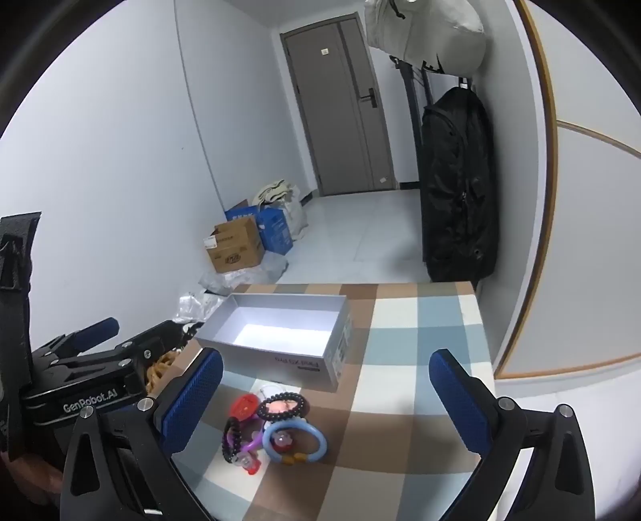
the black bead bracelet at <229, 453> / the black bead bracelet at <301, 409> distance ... 3 inches.
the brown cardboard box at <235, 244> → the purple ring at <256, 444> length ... 44 inches.
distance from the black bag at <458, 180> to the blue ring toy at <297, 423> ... 18 inches.
